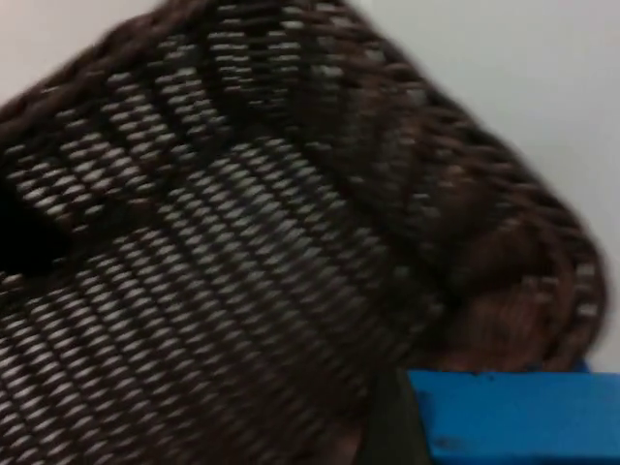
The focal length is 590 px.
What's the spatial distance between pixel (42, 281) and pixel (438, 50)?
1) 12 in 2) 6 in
1)
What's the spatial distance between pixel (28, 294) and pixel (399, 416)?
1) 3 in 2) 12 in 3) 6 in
2)
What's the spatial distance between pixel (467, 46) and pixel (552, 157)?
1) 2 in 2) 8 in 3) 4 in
3)
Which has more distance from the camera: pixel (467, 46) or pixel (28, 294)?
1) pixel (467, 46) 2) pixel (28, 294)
1)
